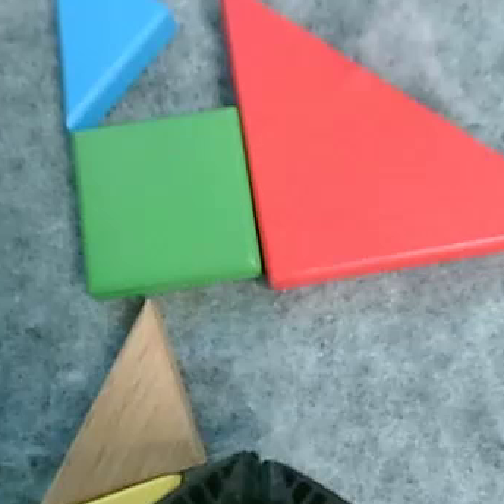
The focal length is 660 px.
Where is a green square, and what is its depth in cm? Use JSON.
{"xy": [163, 183], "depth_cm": 13.7}
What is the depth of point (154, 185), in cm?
13.6
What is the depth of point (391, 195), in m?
0.14
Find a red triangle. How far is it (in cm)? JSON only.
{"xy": [368, 186], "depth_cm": 13.6}
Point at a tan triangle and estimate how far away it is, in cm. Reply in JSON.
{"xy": [136, 435], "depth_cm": 12.9}
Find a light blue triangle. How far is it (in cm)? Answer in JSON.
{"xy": [112, 37], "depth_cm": 14.2}
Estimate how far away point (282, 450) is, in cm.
13.8
